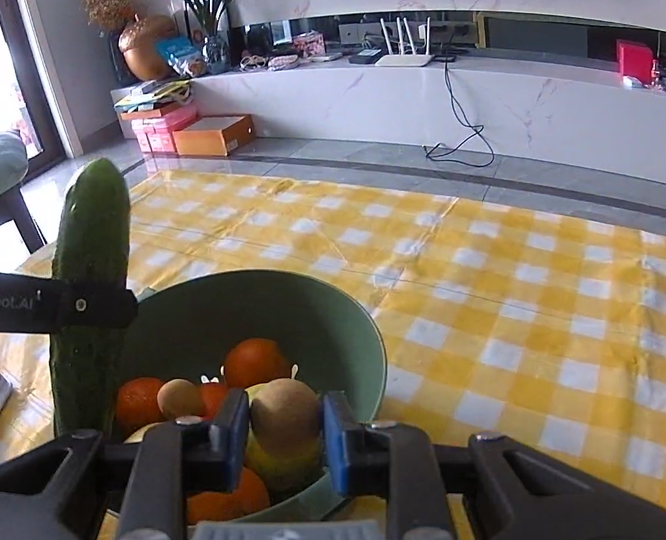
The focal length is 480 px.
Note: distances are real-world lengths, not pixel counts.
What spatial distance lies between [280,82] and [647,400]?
1.852 meters

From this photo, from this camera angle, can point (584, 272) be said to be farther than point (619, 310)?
Yes

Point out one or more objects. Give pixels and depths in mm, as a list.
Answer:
- yellow checked cloth (584, 337): 345 mm
- green bowl (333, 318): 310 mm
- brown kiwi (283, 411): 137 mm
- cucumber (93, 252): 198 mm

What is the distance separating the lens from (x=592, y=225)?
47.3 cm

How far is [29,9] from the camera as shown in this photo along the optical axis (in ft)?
6.266

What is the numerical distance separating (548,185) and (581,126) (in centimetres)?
25.8

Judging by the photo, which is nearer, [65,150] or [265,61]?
[265,61]

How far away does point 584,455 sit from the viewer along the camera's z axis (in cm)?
26.2

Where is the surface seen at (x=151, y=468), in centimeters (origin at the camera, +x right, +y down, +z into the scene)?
(-3.1, 3.5, 7.5)

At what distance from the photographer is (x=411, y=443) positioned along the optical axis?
3.65 inches

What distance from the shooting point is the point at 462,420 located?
0.303 m

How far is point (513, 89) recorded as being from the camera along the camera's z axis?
146.6cm

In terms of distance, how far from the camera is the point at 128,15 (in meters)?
2.112

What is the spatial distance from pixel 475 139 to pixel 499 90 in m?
0.206

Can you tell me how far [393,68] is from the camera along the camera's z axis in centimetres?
162.1

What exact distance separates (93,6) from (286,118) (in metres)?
1.264

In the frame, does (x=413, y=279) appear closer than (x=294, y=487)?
No

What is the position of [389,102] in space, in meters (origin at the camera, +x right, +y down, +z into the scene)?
(0.213, -0.613, 1.703)
